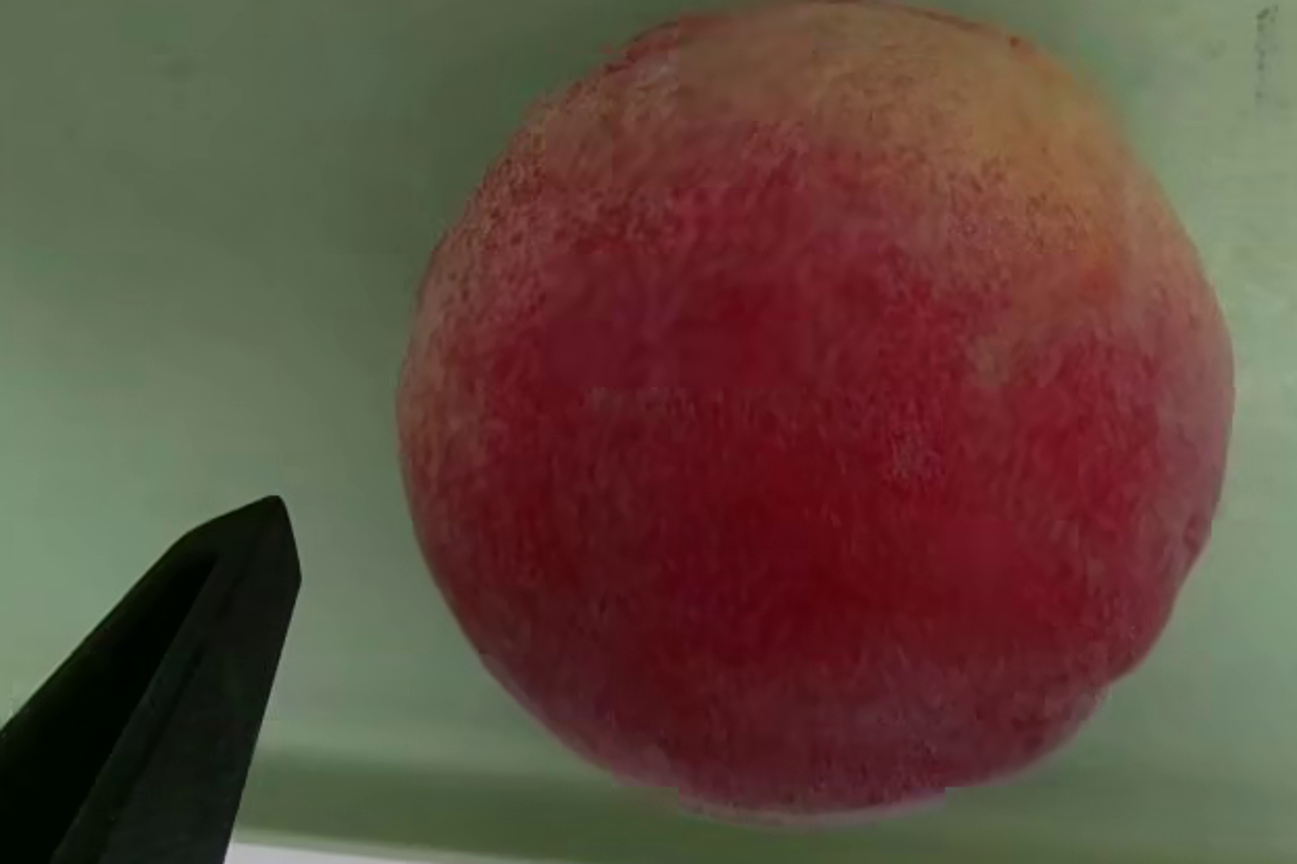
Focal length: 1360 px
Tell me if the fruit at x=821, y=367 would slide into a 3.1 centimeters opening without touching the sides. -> No
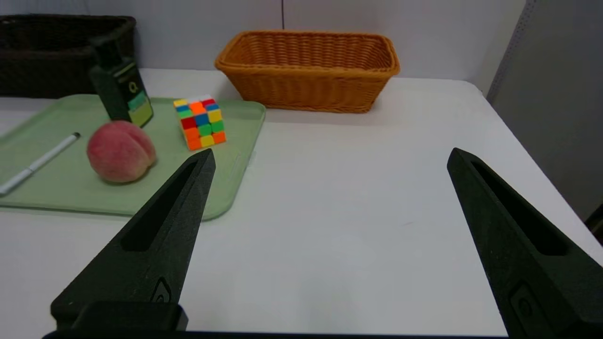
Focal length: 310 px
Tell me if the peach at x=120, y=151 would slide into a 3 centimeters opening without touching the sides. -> No
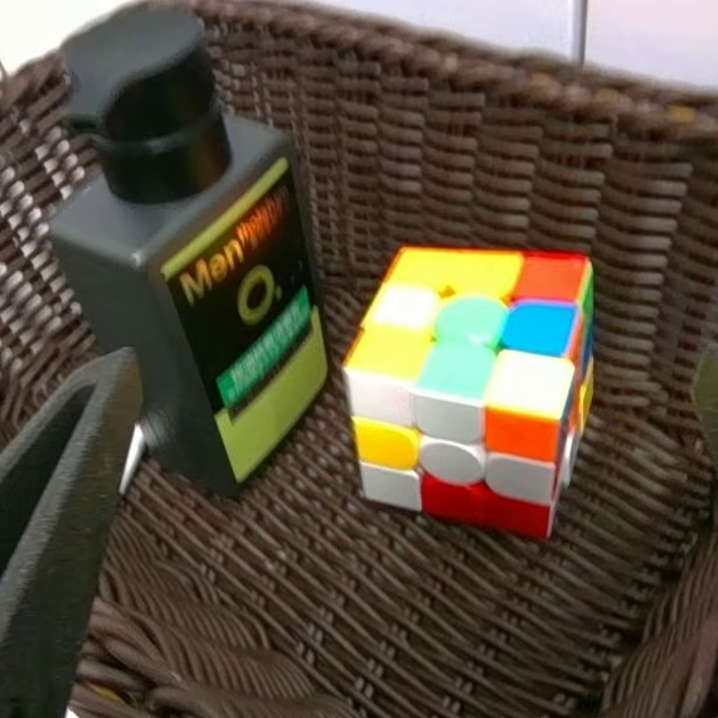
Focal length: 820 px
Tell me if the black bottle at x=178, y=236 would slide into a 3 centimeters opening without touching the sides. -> No
